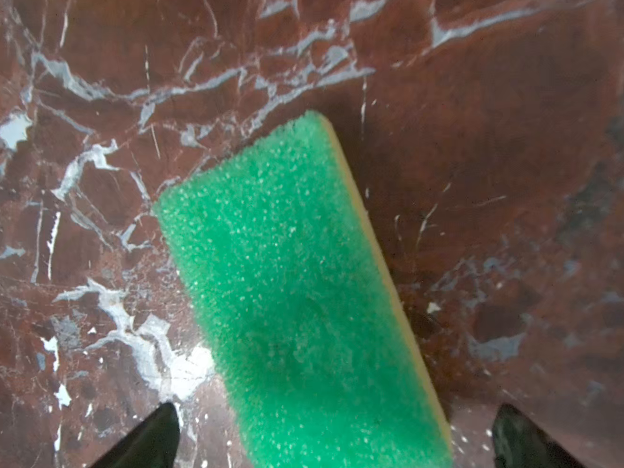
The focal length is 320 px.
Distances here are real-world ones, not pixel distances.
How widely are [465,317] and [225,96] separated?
4.87 inches

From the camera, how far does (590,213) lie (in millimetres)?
100

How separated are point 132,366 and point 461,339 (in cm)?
14.6

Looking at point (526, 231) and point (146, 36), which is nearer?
point (526, 231)

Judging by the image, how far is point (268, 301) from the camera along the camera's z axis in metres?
0.110

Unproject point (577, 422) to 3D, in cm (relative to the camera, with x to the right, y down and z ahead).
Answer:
(9.2, 6.1, 10.4)

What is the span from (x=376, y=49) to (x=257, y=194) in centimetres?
6.6

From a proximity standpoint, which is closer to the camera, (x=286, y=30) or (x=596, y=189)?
(x=596, y=189)

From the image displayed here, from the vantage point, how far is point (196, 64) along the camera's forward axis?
0.449ft

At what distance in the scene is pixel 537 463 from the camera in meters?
0.071

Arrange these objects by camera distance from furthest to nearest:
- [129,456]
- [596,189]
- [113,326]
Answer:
[113,326] > [596,189] > [129,456]

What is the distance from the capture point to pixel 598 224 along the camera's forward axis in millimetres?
100

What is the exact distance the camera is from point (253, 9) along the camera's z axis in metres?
0.128

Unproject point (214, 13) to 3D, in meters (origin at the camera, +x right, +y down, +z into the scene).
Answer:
(-0.039, -0.083, 0.133)

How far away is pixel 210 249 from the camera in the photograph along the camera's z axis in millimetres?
116

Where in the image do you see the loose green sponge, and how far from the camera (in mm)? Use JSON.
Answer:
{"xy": [298, 304], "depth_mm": 108}

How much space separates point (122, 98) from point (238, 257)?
9.3cm

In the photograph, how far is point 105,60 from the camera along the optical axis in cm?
14.9
